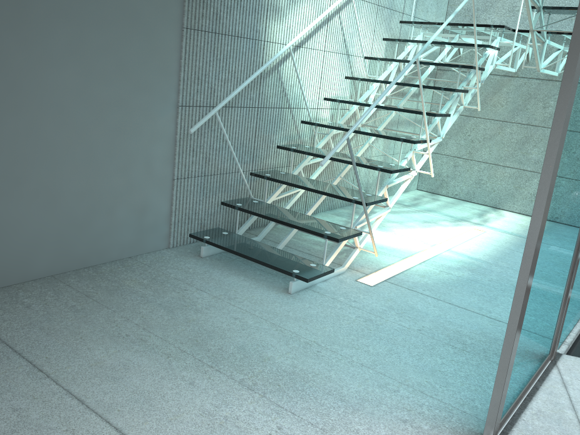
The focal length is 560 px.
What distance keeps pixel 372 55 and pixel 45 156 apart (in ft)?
9.25

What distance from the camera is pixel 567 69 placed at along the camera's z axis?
1.44 metres

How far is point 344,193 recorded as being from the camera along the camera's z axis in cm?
311

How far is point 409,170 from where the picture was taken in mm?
3250

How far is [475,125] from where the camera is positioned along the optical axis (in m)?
5.26

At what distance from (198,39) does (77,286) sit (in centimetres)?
142

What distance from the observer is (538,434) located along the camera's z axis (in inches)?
72.4

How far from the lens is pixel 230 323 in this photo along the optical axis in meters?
2.36

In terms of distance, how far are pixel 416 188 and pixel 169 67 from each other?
3465 millimetres

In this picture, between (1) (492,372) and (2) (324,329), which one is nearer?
(1) (492,372)

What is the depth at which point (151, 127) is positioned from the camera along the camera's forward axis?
9.44ft

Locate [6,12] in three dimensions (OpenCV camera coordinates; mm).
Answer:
(-1122, -810, 2173)

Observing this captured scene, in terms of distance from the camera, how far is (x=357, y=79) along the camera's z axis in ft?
12.8

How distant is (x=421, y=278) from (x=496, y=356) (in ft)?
2.82

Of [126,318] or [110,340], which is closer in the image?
[110,340]

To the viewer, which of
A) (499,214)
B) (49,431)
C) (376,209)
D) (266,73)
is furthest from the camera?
(499,214)

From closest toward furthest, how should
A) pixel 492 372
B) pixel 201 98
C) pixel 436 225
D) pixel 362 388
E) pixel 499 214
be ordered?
pixel 362 388
pixel 492 372
pixel 201 98
pixel 436 225
pixel 499 214

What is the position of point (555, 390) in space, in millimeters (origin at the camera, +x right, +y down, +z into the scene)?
(1006, 655, 2123)

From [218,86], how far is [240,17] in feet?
1.38

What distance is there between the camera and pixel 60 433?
1.59 metres

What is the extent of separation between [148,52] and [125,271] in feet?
3.59

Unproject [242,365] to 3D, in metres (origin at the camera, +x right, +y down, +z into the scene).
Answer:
(-0.18, 0.54, 2.05)

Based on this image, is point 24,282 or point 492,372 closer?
point 492,372
